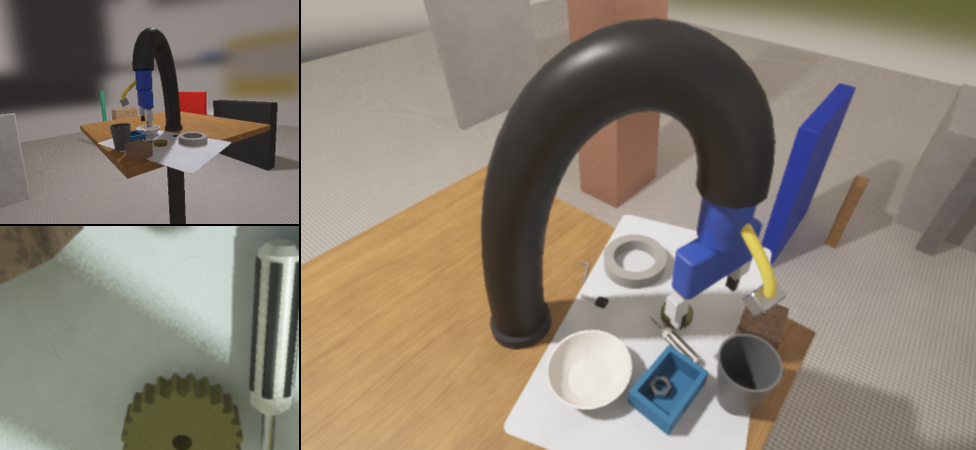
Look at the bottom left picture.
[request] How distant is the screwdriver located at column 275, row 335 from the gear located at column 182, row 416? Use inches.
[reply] 2
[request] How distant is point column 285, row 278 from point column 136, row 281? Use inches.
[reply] 2
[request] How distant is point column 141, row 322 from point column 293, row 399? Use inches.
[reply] 3
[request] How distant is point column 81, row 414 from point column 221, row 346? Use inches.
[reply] 3
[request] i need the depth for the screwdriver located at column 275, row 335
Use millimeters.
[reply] 159
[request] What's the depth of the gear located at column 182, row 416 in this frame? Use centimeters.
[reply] 18
